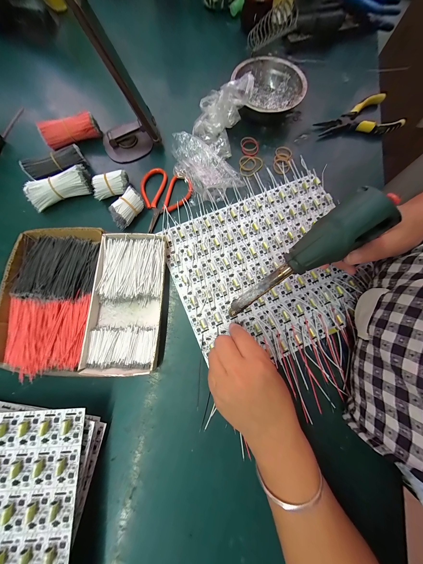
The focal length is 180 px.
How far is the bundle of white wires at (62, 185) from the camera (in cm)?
28.4
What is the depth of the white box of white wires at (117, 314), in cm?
25.3
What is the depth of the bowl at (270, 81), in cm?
33.1
